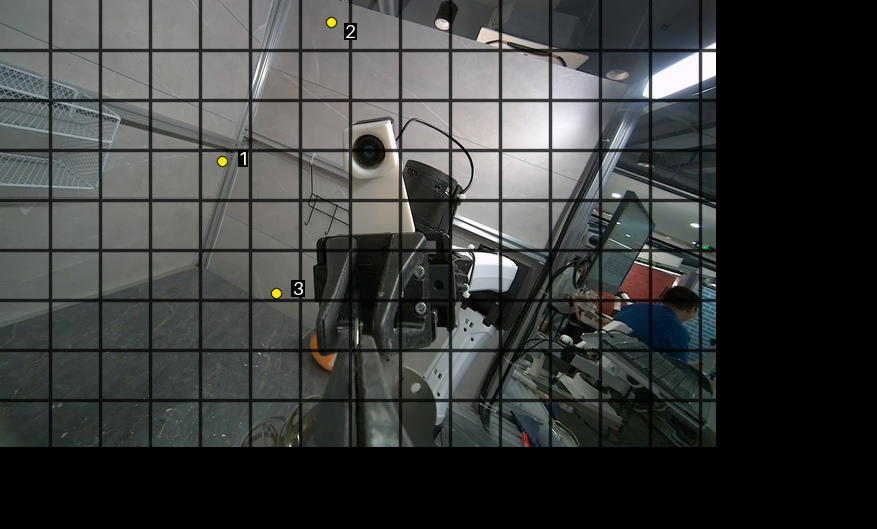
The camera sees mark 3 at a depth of eighty-nine centimetres.
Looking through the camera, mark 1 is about eighty-five centimetres away.
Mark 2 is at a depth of eighty centimetres.
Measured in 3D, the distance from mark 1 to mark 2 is fifty-six centimetres.
